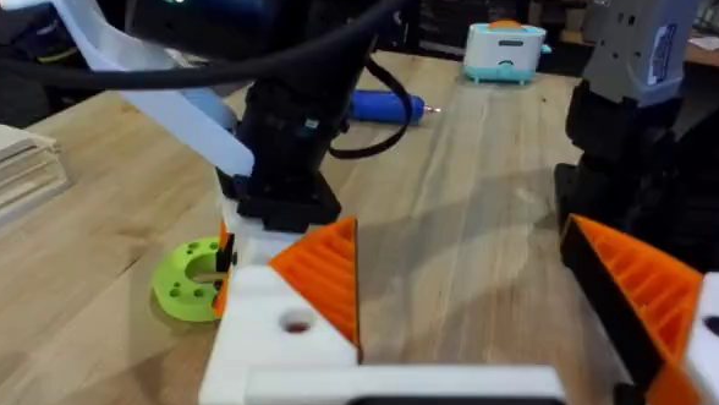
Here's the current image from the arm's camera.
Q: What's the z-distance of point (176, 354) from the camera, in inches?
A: Approximately 12.9 in
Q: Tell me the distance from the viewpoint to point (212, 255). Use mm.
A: Approximately 393 mm
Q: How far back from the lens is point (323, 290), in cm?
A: Approximately 15.1 cm
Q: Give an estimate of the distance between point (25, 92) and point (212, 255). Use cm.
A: Approximately 318.4 cm
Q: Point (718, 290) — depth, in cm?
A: Approximately 14.0 cm
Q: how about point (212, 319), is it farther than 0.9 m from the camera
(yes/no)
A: No
